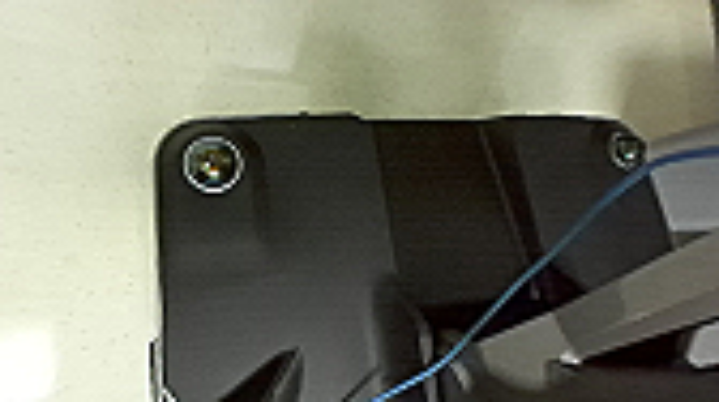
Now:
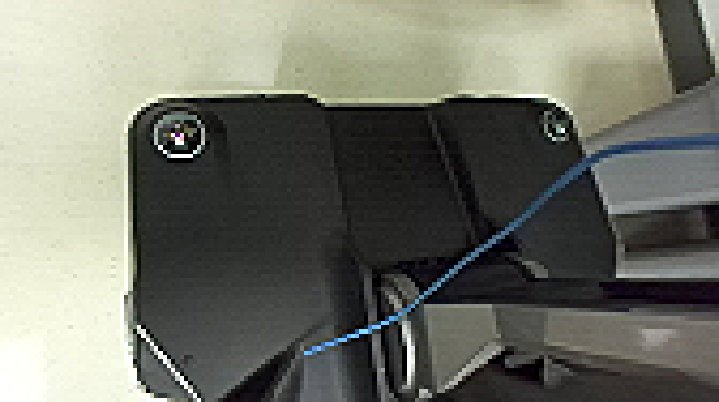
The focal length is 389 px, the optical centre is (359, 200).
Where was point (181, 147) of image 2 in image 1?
[214, 178]
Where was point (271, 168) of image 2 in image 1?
[313, 200]
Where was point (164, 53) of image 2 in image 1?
[185, 47]
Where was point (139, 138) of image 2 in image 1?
[166, 166]
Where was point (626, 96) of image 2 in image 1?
[676, 99]
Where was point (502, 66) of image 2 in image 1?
[546, 65]
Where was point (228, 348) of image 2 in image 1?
out of view
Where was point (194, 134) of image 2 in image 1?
[228, 163]
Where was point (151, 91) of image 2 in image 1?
[172, 91]
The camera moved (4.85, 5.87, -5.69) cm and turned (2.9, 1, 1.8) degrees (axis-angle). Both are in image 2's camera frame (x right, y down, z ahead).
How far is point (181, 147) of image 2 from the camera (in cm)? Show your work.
Same point in image 1: (214, 178)
Lens distortion: small
Corrected for the turn = (214, 178) rotated by (-2.9, -1, -1.8) degrees = (206, 202)
Parallax in y = 202 - 147 = 55 px
Pixels from centre = 202 - 200 = 2 px
Depth = (focal length * move down - pixels from centre * move ahead) / parallax = (389 * 5.87 - 2 * (-5.69)) / 55 = (2283.43 - (-11.38)) / 55 = 2294.81 / 55 = 41.7 cm
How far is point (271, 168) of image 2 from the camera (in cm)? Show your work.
Same point in image 1: (313, 200)
Lens distortion: small
Corrected for the turn = (313, 200) rotated by (-2.9, -1, -1.8) degrees = (306, 221)
Parallax in y = 221 - 168 = 53 px
Pixels from centre = 221 - 200 = 21 px
Depth = (focal length * move down - pixels from centre * move ahead) / parallax = (389 * 5.87 - 21 * (-5.69)) / 53 = (2283.43 - (-119.49)) / 53 = 2402.92 / 53 = 45.3 cm
